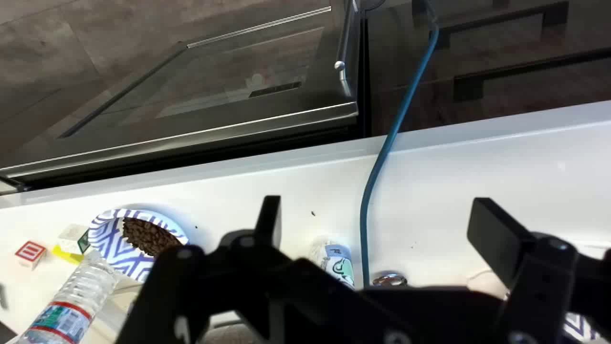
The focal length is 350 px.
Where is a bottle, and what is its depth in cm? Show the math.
Position in the image: (72, 303)
Edges: (55, 294), (91, 323)
Apparent size = √((91 − 55)² + (323 − 294)²) = 46 px
Actual size ≈ 6.3 cm
Depth = focal length × actual size / apparent size = 350 × 6.3 / 46 = 47.9 cm
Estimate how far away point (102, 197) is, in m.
0.476
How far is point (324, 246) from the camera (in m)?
0.456
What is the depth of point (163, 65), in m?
1.022
